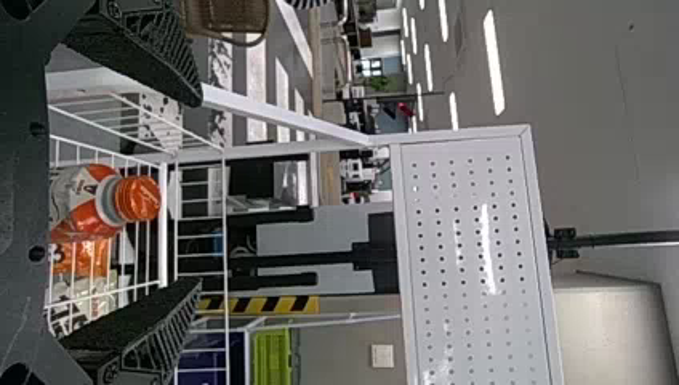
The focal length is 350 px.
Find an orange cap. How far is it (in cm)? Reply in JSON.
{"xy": [138, 191], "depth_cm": 27.5}
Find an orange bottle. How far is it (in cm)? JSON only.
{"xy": [100, 201], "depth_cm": 26.9}
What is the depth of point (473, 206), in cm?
46.1
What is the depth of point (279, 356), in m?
1.76
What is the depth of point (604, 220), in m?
2.21
